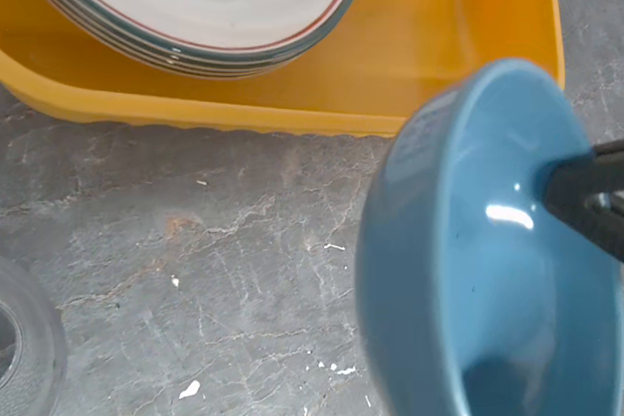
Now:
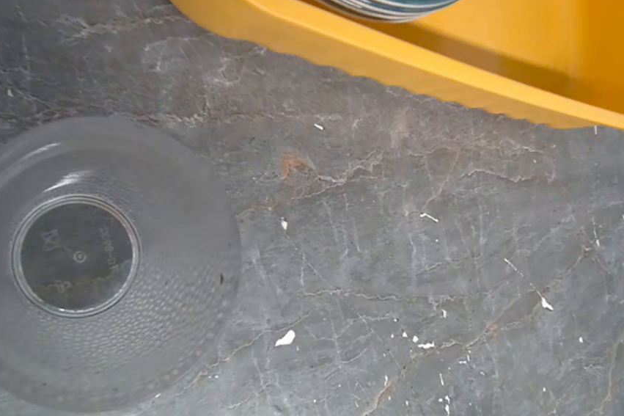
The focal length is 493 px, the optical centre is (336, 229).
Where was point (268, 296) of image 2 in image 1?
[165, 353]
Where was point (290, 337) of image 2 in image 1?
[195, 388]
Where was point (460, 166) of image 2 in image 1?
[363, 192]
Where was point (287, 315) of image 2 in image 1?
[188, 367]
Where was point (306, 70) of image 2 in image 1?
[181, 132]
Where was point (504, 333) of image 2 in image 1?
hidden
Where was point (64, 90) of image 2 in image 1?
out of view
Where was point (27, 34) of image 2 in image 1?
out of view
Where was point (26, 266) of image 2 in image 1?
out of view
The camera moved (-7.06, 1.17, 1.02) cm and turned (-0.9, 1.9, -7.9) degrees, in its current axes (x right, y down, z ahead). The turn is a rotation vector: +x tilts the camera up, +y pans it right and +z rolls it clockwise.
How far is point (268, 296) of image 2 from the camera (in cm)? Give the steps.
Same point in image 1: (165, 353)
Lens distortion: small, but non-square pixels can throw off triangulation
Depth by eye ≈ 24.4 cm
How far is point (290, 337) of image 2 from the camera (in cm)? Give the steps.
Same point in image 1: (195, 388)
Lens distortion: small, but non-square pixels can throw off triangulation
Depth by eye ≈ 25.1 cm
